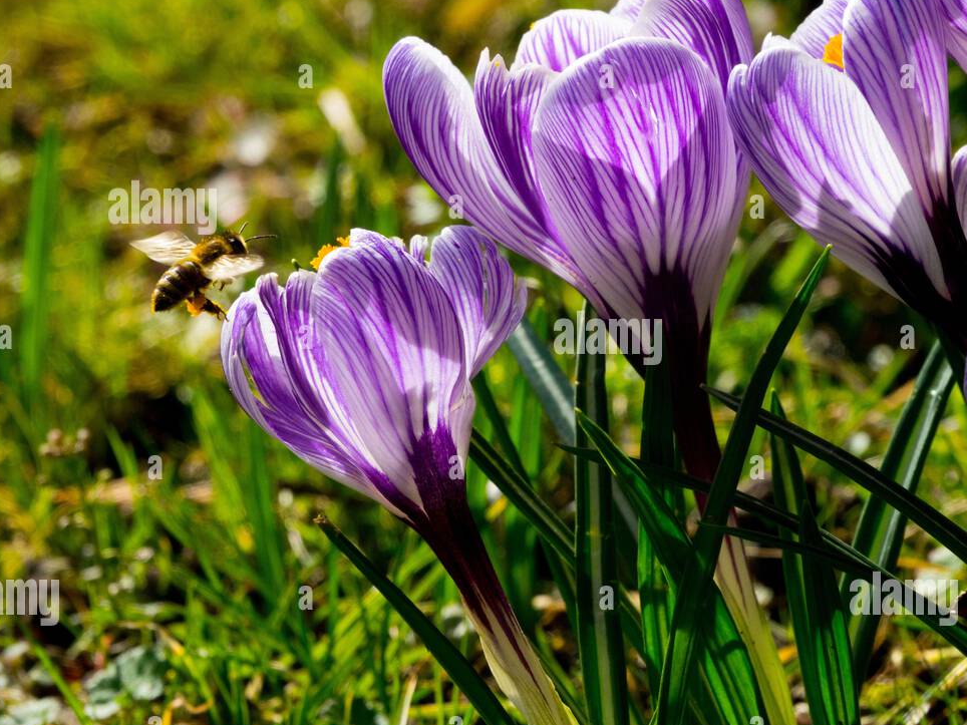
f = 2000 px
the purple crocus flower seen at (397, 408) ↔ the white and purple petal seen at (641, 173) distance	5.2 cm
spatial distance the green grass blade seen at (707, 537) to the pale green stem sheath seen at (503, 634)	3.8 cm
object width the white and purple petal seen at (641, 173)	3.0 cm
